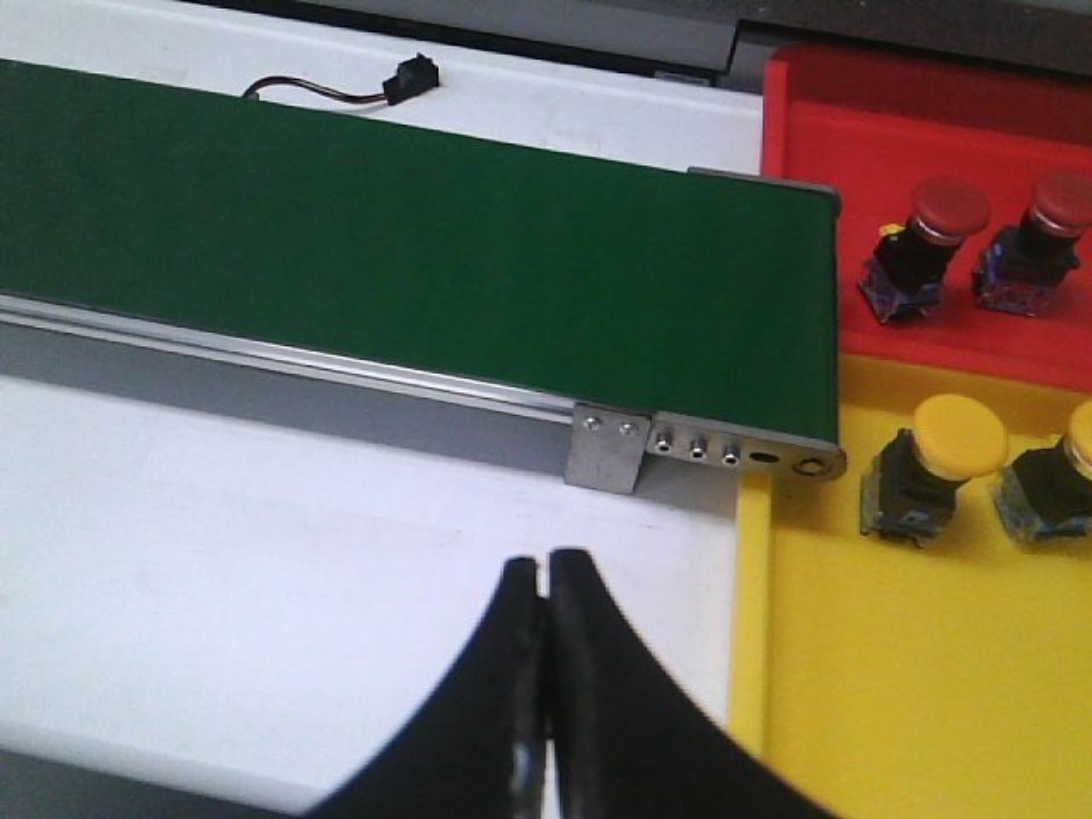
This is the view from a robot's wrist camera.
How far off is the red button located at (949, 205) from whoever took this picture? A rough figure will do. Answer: 41 cm
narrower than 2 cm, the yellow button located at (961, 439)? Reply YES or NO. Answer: NO
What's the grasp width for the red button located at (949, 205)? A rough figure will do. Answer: 4 cm
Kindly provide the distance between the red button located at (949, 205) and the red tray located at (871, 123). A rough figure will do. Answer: 18 cm
